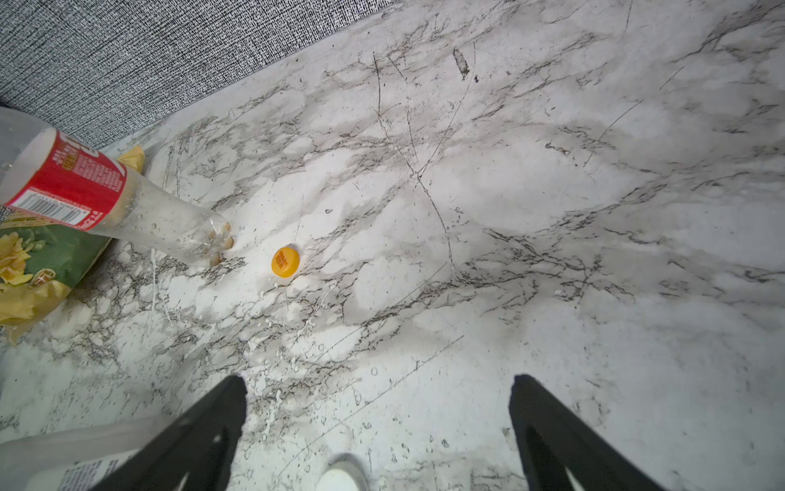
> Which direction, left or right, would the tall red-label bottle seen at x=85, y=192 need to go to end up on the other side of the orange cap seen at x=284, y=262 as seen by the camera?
Right.
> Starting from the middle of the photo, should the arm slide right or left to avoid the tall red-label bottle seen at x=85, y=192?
Right.
